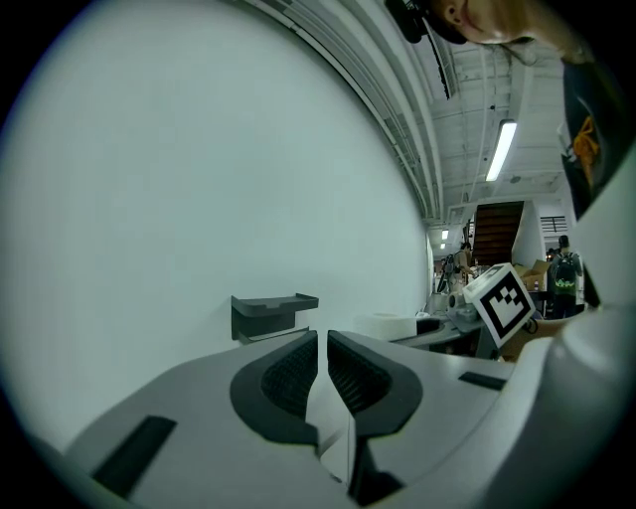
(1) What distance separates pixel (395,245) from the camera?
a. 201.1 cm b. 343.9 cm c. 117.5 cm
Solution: c.
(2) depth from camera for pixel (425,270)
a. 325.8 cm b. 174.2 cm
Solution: a.
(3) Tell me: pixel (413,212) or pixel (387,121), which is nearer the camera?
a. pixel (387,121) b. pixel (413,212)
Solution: a.
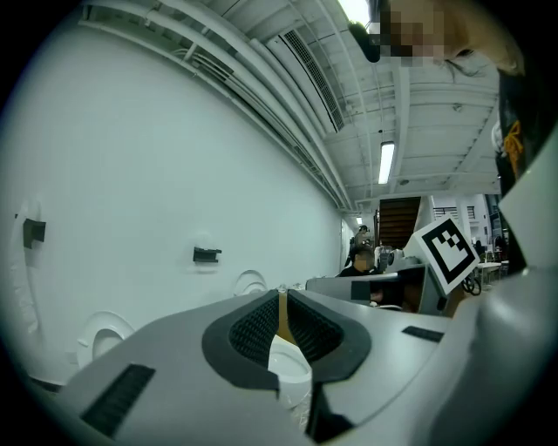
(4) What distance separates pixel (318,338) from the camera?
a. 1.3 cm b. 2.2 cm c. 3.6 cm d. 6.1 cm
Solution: d.
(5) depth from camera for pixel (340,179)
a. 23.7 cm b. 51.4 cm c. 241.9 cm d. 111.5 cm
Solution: c.
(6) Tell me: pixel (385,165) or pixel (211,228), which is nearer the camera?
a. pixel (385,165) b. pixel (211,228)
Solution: b.
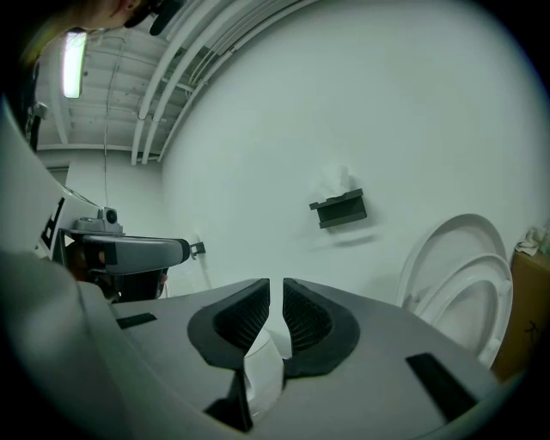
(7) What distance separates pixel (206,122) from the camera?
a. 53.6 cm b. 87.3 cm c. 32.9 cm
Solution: b.
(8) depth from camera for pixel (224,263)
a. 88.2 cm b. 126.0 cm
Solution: a.
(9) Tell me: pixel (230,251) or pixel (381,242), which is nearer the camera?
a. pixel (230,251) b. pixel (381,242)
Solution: b.
